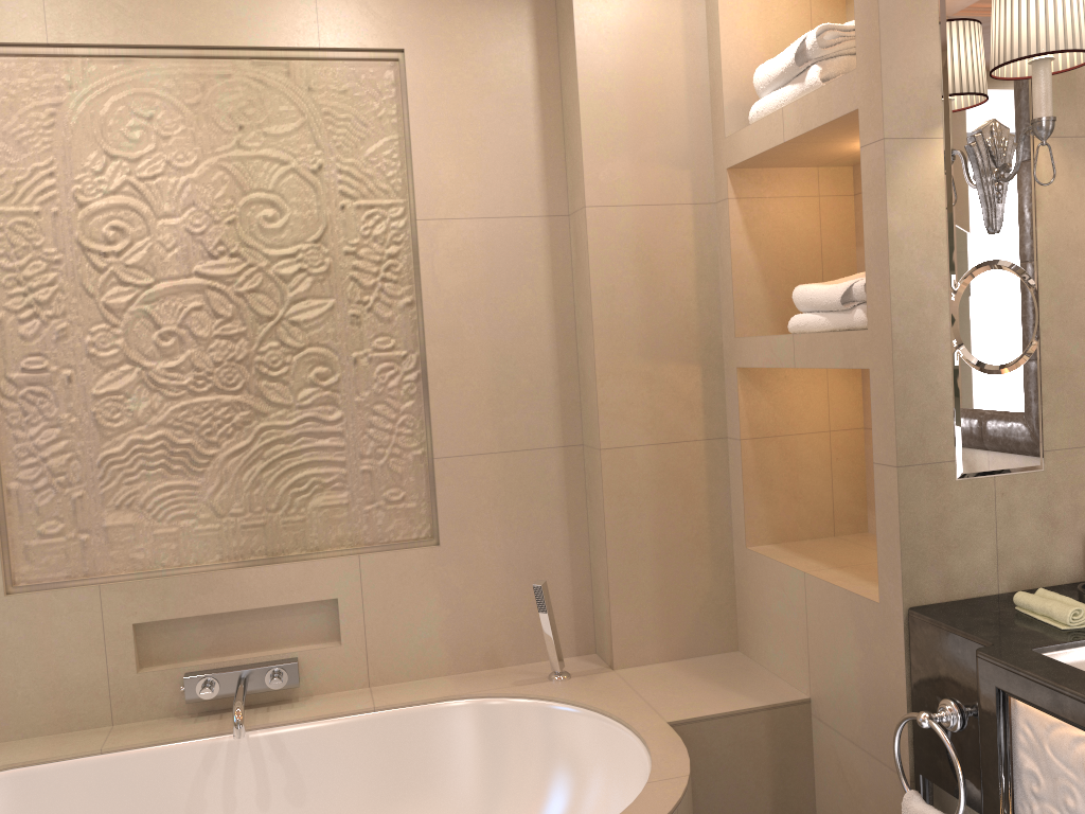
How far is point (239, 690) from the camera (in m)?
2.269
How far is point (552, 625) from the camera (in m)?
2.443
